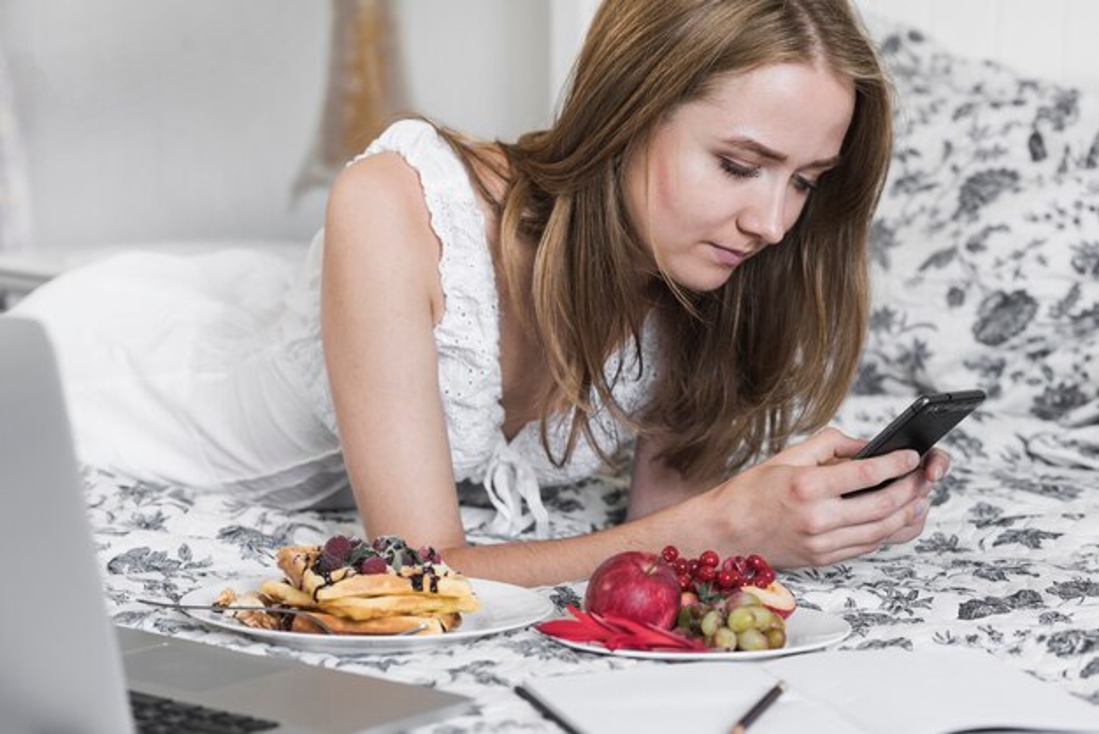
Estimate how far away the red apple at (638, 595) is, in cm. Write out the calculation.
Edge pixels: (587, 584), (680, 601)
Real span ≈ 7.1 cm
Apparent span = √((680 − 587)² + (601 − 584)²) = 95 px
Focal length ≈ 1670 px
Depth = focal length × real span / apparent span = 1670 × 7.1 / 95 = 124.8 cm
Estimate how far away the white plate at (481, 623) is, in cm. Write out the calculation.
Edge pixels: (185, 611), (545, 618)
Real span ≈ 27.2 cm
Apparent span = √((545 − 185)² + (618 − 611)²) = 360 px
Depth = focal length × real span / apparent span = 1670 × 27.2 / 360 = 126.2 cm
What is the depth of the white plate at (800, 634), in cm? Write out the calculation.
Edge pixels: (570, 648), (841, 615)
Real span ≈ 20.1 cm
Apparent span = √((841 − 570)² + (648 − 615)²) = 273 px
Depth = focal length × real span / apparent span = 1670 × 20.1 / 273 = 123.0 cm
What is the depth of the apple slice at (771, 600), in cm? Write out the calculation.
Edge pixels: (745, 586), (788, 617)
Real span ≈ 4.2 cm
Apparent span = √((788 − 745)² + (617 − 586)²) = 53 px
Depth = focal length × real span / apparent span = 1670 × 4.2 / 53 = 132.3 cm
